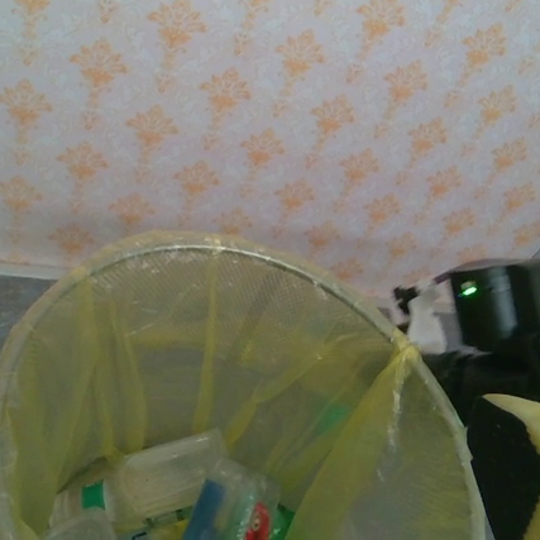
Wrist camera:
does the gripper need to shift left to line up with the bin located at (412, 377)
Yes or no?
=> No
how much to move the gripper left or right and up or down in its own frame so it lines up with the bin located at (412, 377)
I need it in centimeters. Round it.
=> 12 cm to the right, 15 cm down
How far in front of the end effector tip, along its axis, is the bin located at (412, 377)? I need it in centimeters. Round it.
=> 18 cm
